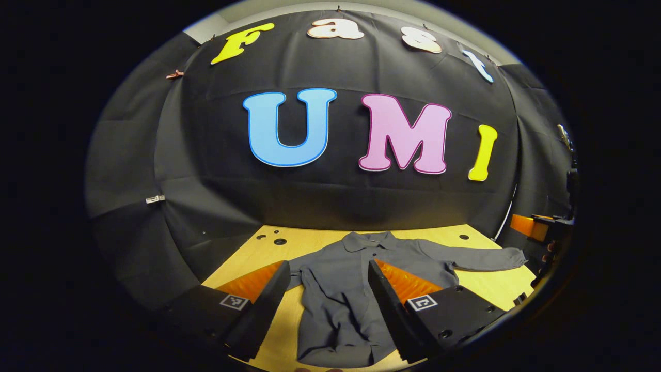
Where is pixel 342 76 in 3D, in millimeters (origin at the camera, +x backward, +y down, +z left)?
(-437, -437, -41)

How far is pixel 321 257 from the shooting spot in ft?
1.692

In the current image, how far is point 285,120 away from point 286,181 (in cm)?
25.2

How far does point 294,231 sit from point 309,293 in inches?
16.07

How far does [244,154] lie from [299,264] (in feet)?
1.628

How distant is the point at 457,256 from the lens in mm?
401

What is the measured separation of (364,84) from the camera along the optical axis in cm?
44.4

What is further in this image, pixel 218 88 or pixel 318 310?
pixel 218 88

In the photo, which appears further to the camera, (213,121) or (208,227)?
(208,227)

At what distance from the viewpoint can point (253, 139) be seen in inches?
21.04

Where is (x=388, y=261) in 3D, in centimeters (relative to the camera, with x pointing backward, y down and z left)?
(-46.9, 26.4, -18.9)

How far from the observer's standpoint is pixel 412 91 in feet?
1.423

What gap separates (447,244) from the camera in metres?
0.518

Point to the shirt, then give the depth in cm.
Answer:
(341, 289), 35.2 cm

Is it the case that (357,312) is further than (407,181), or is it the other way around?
(407,181)

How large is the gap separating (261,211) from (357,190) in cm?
44.0

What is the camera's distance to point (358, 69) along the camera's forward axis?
0.422 m

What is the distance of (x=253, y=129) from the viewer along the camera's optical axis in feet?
1.705
